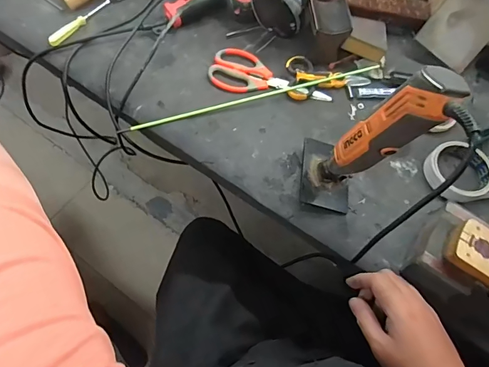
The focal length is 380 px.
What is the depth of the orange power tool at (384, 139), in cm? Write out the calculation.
Edges: (300, 196), (470, 89)
Physical size across the line of sight ≈ 23.8 cm
Size in the image = √((470 - 300)² + (196 - 89)²) = 201 px
Distance from the camera = focal length × physical size / size in the image = 380 × 23.8 / 201 = 45.0 cm
